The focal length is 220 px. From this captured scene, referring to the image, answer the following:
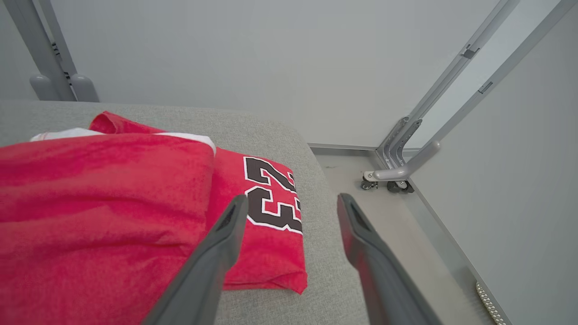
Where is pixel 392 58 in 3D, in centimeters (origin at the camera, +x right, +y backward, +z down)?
(29.9, -63.2, -35.4)

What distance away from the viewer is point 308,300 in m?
0.209

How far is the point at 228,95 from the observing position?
60.0cm

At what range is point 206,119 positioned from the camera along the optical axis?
0.337m

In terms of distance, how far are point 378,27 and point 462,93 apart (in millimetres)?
440

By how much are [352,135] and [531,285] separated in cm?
65.8

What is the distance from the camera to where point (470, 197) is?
25.73 inches

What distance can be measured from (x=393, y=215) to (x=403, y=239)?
9.2cm

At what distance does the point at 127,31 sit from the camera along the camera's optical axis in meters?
0.433

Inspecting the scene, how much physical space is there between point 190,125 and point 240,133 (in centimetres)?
7.1

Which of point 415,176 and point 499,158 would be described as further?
point 415,176

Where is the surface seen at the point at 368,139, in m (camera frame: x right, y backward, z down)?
(0.329, -0.914, -0.170)

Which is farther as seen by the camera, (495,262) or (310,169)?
(495,262)

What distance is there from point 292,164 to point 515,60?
0.689 meters

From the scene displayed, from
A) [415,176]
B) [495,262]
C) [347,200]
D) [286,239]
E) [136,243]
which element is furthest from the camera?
[415,176]

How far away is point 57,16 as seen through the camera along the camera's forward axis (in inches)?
14.94

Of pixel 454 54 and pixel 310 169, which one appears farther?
pixel 454 54

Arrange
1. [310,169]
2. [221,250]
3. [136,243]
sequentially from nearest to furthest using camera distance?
[221,250], [136,243], [310,169]

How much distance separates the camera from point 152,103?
56.7 centimetres

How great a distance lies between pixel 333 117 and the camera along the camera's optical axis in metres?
0.761

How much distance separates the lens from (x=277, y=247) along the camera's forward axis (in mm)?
200

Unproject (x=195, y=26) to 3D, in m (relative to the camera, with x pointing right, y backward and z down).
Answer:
(-0.195, -0.457, -0.323)

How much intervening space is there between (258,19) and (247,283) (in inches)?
20.68
